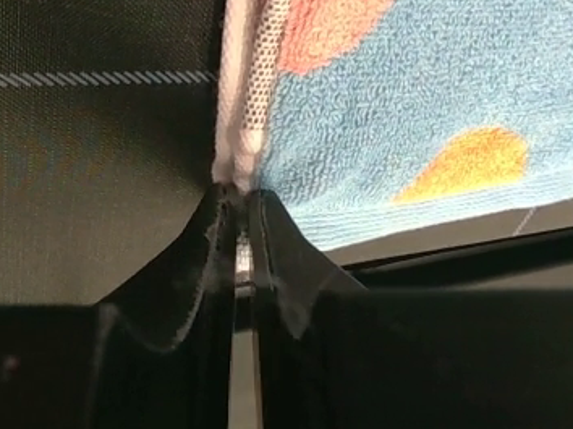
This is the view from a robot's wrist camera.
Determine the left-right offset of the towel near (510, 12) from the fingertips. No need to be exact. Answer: 6 centimetres right
